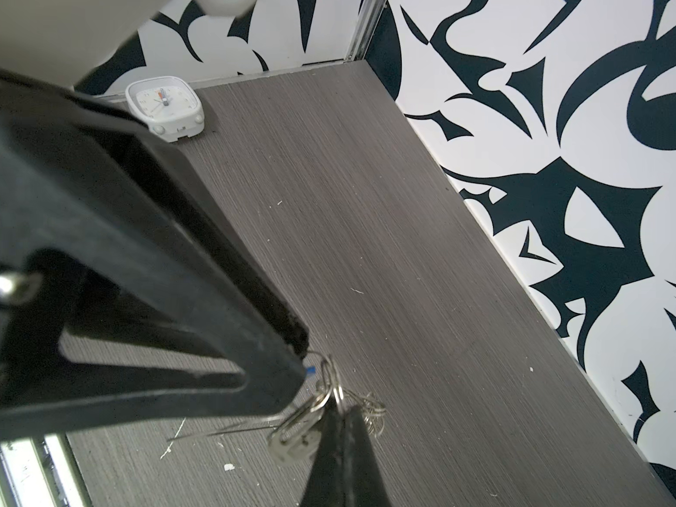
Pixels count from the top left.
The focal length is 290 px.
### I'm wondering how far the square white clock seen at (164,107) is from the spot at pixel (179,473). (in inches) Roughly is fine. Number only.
18

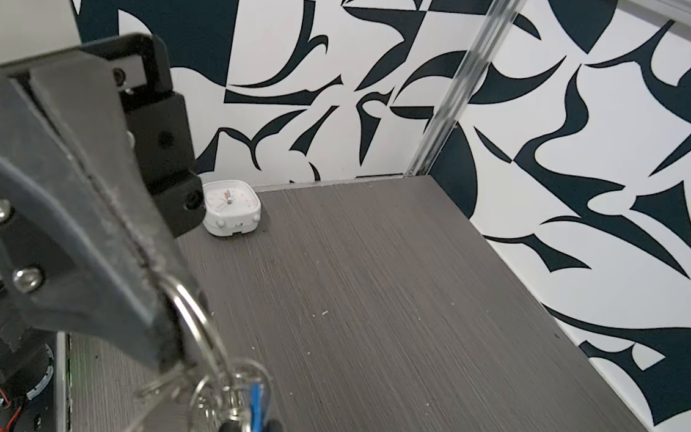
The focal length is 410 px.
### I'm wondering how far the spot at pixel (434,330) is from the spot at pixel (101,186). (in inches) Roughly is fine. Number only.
24

